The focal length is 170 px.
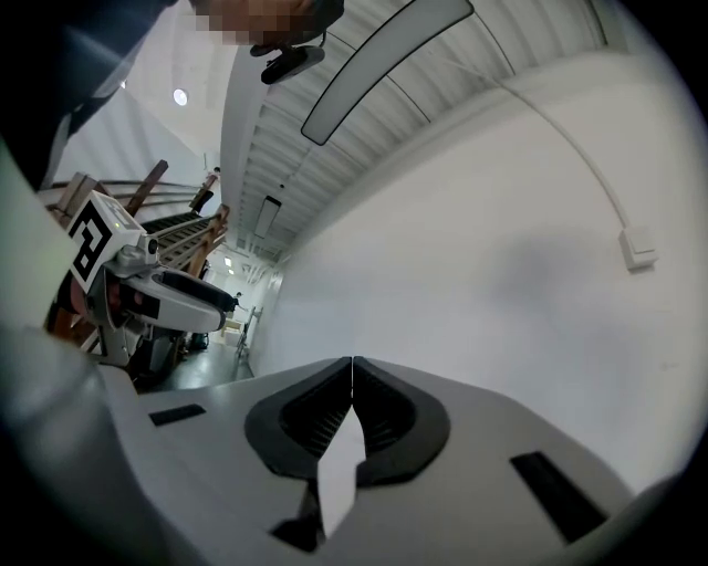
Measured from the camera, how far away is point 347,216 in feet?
4.281

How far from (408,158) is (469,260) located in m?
0.842

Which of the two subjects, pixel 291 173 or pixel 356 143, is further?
pixel 291 173

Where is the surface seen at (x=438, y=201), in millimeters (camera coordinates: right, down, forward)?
(348, -325, 619)

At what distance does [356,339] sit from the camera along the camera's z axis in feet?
2.413

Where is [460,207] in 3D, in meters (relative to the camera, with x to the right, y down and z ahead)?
(0.388, -0.266, 0.526)

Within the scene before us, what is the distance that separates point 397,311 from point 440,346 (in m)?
0.212

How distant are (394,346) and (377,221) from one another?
0.680 m

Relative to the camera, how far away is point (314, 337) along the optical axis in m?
1.053

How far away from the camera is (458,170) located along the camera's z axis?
22.49 inches

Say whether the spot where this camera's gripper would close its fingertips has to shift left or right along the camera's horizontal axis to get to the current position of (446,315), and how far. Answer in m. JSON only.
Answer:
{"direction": "right", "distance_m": 0.283}

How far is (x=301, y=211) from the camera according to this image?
7.136 ft

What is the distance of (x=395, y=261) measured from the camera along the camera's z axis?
0.716 metres

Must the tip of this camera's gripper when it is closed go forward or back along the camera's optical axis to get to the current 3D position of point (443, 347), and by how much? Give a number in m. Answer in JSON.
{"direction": "forward", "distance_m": 0.328}

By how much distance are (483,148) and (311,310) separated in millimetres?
1390

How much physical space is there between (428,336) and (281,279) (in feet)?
7.727

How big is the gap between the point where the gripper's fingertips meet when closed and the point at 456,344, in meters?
0.438

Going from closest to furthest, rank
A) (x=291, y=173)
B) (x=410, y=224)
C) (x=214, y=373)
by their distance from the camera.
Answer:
(x=410, y=224)
(x=291, y=173)
(x=214, y=373)

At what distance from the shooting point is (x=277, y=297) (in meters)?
2.279

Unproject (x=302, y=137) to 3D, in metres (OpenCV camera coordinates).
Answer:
(-0.451, -1.220, 1.145)

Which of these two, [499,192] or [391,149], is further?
[391,149]

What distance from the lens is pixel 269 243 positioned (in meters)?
3.073

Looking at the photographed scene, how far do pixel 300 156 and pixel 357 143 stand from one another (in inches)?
22.65

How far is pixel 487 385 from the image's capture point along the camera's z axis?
305 mm

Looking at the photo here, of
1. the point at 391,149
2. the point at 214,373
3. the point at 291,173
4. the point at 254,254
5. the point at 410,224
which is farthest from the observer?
the point at 254,254

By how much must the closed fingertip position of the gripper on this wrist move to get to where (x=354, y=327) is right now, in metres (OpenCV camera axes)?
(0.004, 0.177, 0.671)
